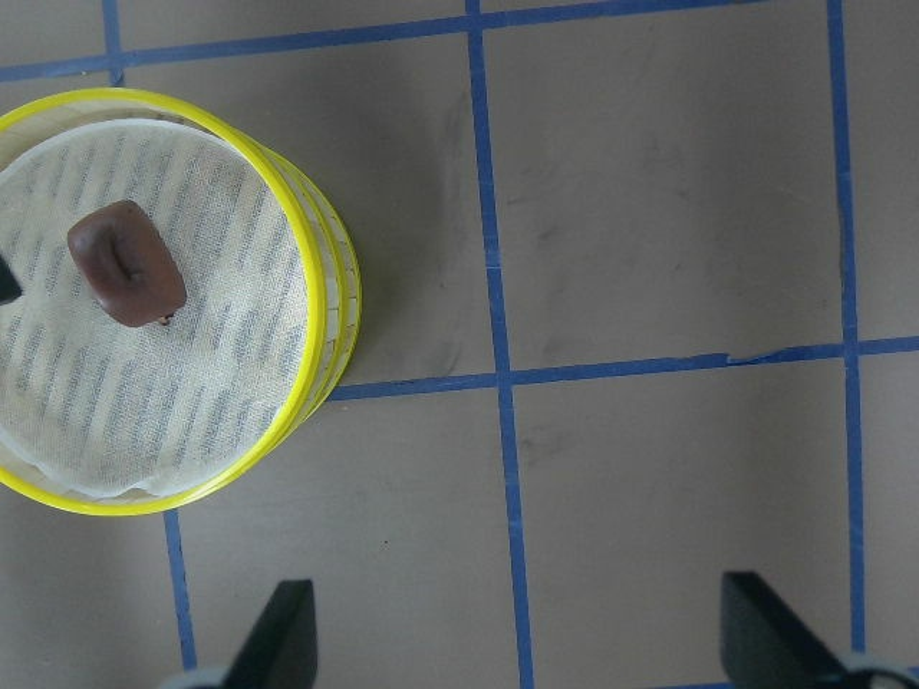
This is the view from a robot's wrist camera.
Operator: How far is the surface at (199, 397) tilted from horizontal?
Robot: About 1 deg
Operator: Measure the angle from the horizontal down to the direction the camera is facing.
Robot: About 84 deg
